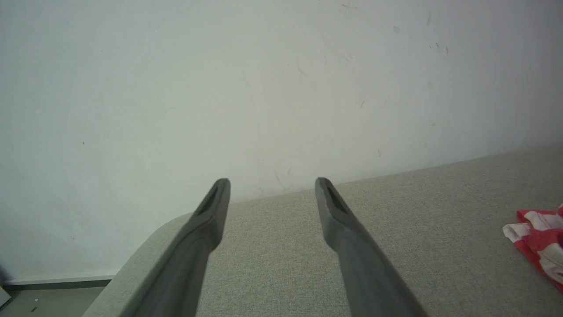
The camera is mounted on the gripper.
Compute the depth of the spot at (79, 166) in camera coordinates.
21.7 inches
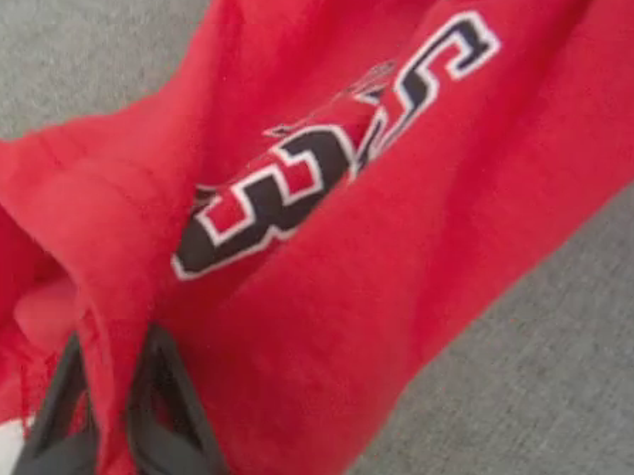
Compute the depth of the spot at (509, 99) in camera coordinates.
4.5 inches
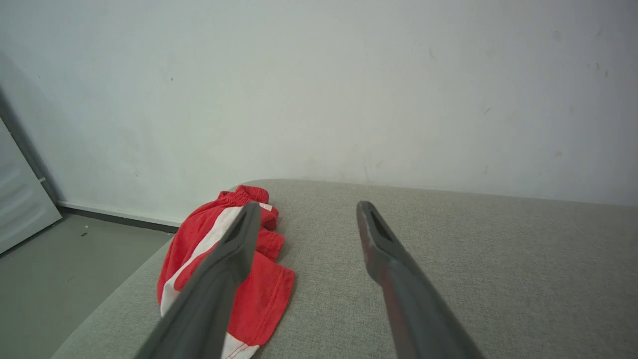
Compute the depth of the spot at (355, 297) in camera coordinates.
10.2 inches
